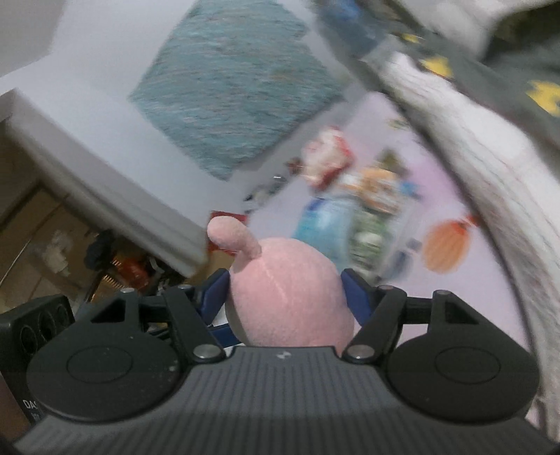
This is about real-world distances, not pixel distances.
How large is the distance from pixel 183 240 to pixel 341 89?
5.365 feet

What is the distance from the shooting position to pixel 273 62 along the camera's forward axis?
4.616ft

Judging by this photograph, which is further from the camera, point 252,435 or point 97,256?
point 97,256

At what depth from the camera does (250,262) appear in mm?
129

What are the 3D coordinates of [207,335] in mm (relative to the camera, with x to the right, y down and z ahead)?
(-22, 31, 66)

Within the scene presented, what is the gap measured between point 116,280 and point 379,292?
3.26m

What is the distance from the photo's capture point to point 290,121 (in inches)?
64.95

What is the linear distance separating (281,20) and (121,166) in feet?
4.97

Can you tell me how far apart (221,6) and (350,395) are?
6.059 feet

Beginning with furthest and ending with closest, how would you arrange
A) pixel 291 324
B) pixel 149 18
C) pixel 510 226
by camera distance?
1. pixel 149 18
2. pixel 510 226
3. pixel 291 324

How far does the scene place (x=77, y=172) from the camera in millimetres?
1519

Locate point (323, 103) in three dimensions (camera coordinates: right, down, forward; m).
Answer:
(0.237, -0.782, 1.560)

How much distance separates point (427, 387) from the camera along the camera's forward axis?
0.139 feet

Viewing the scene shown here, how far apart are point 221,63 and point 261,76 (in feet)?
0.94

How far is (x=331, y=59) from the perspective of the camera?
1380mm

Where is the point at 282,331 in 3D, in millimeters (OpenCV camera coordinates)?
(-2, 51, 117)

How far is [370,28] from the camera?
42.77 inches

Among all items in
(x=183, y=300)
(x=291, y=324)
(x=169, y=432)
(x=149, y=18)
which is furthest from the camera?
(x=149, y=18)

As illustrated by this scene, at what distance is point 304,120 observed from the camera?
1.64 metres

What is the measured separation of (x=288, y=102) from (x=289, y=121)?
0.14 m

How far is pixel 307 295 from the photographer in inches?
4.78

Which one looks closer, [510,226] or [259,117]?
[510,226]

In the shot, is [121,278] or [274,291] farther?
[121,278]
